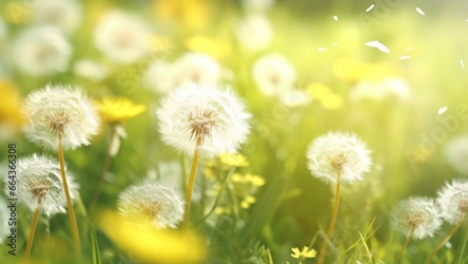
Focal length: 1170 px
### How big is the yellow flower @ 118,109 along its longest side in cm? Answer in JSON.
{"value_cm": 3.1}

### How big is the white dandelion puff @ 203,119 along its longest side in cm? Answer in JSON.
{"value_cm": 5.0}

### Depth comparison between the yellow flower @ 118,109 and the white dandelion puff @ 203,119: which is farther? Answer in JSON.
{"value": "yellow flower"}

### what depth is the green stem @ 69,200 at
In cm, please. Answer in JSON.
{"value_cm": 61.8}

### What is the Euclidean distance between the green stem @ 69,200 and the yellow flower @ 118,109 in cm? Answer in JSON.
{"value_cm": 14.7}

